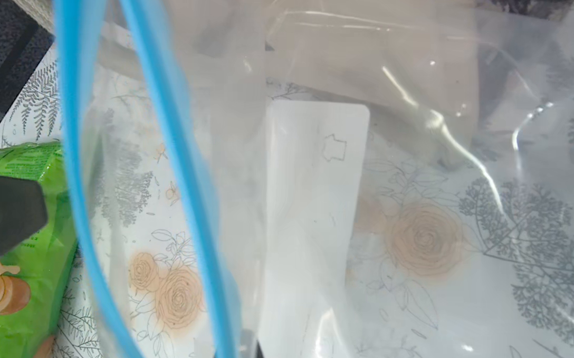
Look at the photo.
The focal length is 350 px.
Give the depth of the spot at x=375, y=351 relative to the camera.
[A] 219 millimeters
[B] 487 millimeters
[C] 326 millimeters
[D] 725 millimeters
[A] 219 millimeters
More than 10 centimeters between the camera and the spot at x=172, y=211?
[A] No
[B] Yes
[B] Yes
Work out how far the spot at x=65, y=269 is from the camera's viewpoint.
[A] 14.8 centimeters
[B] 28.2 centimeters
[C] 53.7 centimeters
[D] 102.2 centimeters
[B] 28.2 centimeters
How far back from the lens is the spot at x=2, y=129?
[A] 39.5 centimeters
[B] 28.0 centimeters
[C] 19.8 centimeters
[A] 39.5 centimeters
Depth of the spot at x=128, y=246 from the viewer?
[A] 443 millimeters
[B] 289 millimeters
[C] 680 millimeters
[B] 289 millimeters
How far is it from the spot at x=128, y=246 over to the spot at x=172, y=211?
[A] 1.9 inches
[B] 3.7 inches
[A] 1.9 inches
